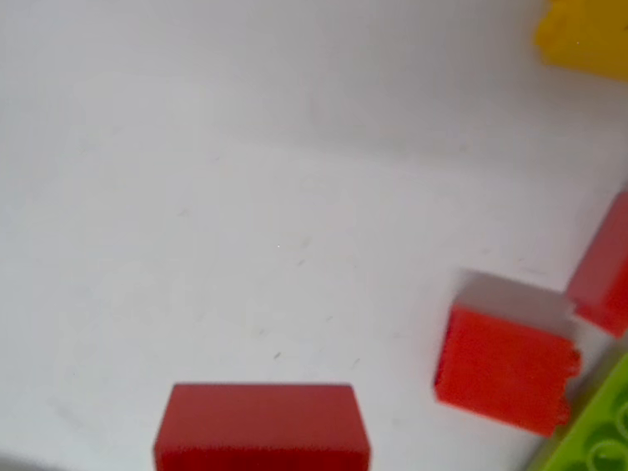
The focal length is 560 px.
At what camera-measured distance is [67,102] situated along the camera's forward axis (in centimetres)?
22.8

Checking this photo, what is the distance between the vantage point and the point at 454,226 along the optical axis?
0.215 meters

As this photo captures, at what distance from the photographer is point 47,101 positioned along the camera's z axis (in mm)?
229

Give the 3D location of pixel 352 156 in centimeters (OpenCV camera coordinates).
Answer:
(1.4, -2.9, 21.7)

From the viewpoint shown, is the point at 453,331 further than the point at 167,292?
No

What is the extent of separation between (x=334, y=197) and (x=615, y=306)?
0.096 m

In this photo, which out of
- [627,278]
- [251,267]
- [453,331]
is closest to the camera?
[627,278]

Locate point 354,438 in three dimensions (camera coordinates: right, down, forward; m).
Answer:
(0.005, 0.027, 0.083)

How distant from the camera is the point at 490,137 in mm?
212

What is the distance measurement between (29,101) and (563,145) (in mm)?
215

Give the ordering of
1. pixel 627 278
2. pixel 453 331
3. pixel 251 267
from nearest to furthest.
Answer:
1. pixel 627 278
2. pixel 453 331
3. pixel 251 267

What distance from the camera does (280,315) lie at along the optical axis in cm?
22.3

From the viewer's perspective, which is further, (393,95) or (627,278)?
(393,95)

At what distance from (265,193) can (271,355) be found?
60 millimetres

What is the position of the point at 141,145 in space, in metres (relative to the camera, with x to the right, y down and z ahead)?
(-0.073, -0.036, 0.226)

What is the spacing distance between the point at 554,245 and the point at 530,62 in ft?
0.204

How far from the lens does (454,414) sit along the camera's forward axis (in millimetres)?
219

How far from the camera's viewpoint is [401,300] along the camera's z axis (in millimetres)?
218

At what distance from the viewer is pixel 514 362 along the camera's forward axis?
201 millimetres

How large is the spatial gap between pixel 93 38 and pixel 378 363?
0.171m

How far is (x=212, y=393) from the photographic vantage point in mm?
93

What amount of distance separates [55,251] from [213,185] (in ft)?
0.248
